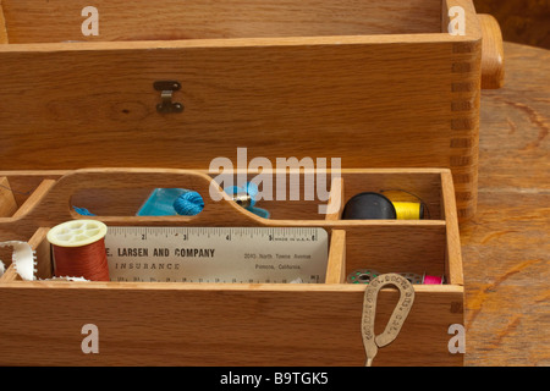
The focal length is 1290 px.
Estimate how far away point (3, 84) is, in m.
0.85
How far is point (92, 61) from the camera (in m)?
0.83
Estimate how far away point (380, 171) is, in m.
0.83
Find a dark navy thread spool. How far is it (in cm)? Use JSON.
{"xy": [369, 208], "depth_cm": 80.5}
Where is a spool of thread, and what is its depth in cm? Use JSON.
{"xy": [80, 249], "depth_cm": 74.8}
